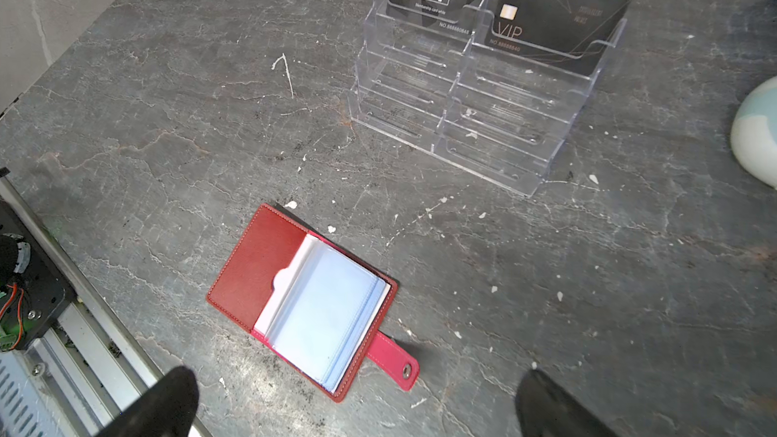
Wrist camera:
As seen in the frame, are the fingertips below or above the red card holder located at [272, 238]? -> In the frame, the fingertips are below the red card holder located at [272, 238].
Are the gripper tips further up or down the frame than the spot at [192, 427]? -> The gripper tips are further up in the frame.
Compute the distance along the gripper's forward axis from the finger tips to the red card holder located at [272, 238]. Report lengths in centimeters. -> 21.3 centimeters ahead.
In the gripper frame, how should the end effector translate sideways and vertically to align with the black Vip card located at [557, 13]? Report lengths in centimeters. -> Aligning the claw with the black Vip card located at [557, 13] in the gripper frame takes 15.4 centimeters right and 8.9 centimeters up.
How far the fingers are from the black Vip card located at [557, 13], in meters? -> Approximately 0.282 meters.
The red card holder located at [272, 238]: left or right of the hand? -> For the red card holder located at [272, 238], it's left.
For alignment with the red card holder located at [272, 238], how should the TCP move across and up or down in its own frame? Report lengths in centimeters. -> To center the red card holder located at [272, 238] on the tool axis, the gripper moves 8.3 centimeters left and 9.7 centimeters down.
